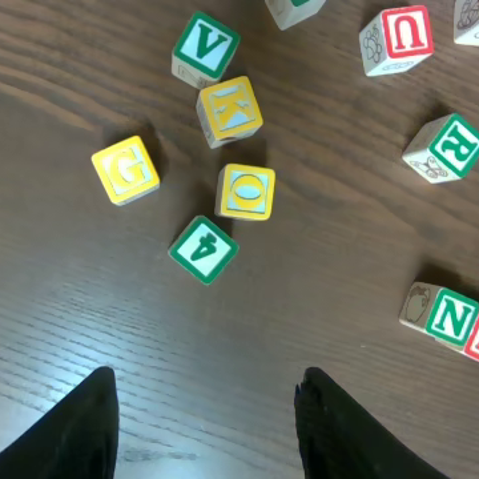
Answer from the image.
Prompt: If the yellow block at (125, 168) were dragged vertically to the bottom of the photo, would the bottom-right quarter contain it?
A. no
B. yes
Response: A.

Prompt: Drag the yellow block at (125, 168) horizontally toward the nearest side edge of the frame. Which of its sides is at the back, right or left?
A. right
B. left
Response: A.

